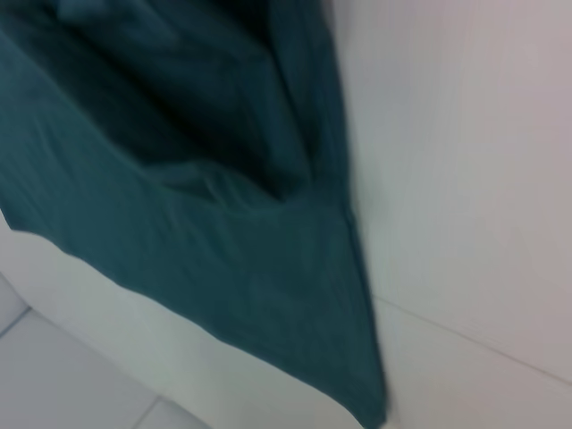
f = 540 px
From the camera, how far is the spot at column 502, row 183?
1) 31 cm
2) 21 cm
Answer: 2
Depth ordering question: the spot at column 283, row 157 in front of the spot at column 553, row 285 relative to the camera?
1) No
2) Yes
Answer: 1
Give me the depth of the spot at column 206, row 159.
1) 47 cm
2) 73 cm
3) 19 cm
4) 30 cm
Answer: 4
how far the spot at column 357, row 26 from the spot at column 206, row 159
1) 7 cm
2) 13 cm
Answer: 2
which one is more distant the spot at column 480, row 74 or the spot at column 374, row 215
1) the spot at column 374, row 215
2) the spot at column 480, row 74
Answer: 1
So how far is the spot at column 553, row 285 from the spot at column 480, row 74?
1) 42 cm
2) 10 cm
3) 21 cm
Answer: 2
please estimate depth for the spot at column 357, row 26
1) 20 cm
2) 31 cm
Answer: 1
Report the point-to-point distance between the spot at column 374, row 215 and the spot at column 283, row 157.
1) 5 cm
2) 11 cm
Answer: 1
